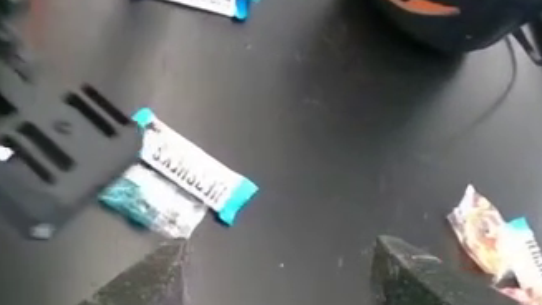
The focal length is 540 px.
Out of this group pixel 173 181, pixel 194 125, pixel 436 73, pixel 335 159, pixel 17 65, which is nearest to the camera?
pixel 17 65

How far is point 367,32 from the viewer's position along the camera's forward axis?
479mm

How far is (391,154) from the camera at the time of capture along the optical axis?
423mm

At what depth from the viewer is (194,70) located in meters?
0.387

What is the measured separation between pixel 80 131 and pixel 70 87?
0.018 meters

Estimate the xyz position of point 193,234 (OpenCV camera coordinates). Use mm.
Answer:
(-48, 50, 327)

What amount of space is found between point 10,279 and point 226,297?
12.1 centimetres

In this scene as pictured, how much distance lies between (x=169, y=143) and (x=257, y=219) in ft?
0.246

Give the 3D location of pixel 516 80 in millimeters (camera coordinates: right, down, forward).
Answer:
(229, -67, 530)

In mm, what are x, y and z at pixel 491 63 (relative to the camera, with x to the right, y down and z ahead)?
(205, -83, 528)

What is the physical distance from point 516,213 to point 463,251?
7.2 centimetres

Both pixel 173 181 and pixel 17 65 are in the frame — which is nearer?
pixel 17 65

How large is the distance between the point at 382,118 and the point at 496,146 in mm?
113

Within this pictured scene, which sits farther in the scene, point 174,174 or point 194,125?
point 194,125

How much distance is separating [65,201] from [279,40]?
0.996 ft

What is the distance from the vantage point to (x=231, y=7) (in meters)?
0.423

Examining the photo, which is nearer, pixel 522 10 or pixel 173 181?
pixel 173 181

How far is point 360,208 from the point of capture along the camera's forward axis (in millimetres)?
388

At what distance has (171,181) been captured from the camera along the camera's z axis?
334mm

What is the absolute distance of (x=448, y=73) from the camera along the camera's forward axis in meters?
0.496

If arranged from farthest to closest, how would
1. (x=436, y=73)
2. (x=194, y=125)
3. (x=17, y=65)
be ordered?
1. (x=436, y=73)
2. (x=194, y=125)
3. (x=17, y=65)

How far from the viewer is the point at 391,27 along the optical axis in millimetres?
496

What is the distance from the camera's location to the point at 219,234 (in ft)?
1.096
